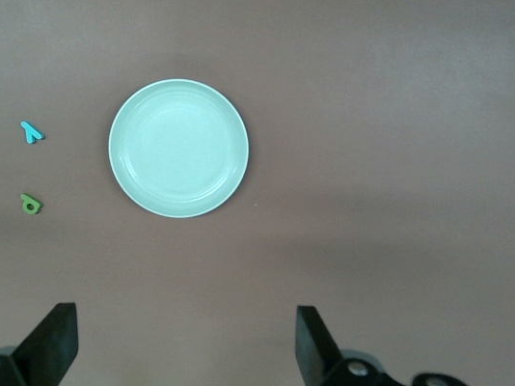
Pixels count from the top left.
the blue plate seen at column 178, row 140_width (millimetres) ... 199
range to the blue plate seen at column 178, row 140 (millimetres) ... 548
